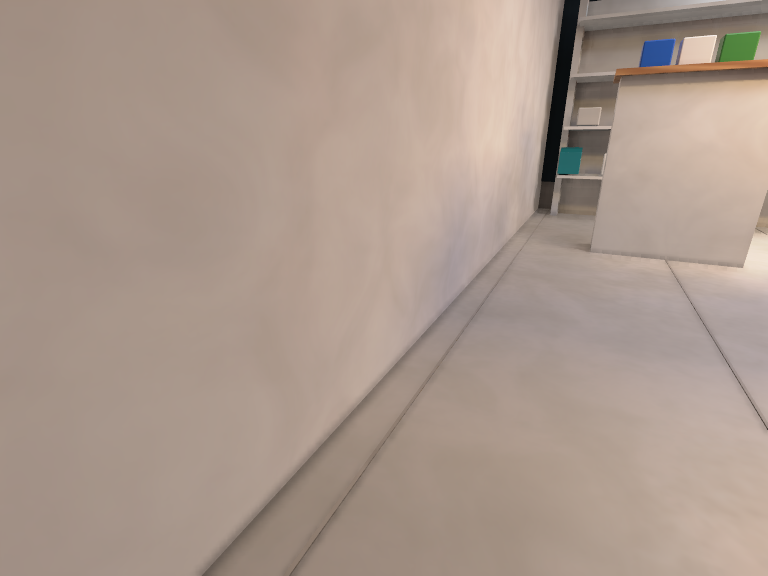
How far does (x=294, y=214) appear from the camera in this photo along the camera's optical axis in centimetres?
87.6

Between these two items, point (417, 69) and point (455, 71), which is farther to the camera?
point (455, 71)

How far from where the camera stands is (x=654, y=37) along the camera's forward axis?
13.558 feet

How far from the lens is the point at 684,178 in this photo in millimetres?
2788

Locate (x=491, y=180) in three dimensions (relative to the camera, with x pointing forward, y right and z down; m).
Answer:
(2.582, 0.685, -0.685)

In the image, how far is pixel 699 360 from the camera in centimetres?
158.8

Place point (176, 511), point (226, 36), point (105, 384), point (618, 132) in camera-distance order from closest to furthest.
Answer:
1. point (105, 384)
2. point (226, 36)
3. point (176, 511)
4. point (618, 132)

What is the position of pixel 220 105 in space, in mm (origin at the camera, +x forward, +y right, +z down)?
(664, -268, -299)

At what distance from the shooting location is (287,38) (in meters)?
0.777

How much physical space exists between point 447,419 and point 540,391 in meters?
0.372

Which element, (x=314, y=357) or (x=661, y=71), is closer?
(x=314, y=357)

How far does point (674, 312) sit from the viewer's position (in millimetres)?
2044

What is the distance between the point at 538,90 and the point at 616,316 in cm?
272.9

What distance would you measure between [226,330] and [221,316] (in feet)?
0.104

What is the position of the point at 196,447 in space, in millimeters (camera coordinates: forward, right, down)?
(728, -337, 287)

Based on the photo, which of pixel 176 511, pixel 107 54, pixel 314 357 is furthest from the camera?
pixel 314 357

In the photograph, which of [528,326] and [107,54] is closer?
[107,54]

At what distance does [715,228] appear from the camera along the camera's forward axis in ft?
9.167

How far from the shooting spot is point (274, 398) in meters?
0.911

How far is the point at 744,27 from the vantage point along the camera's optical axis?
12.558ft

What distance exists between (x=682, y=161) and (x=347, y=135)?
9.176 ft

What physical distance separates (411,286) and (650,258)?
2.374 m

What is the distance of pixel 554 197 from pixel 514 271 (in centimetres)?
256.0
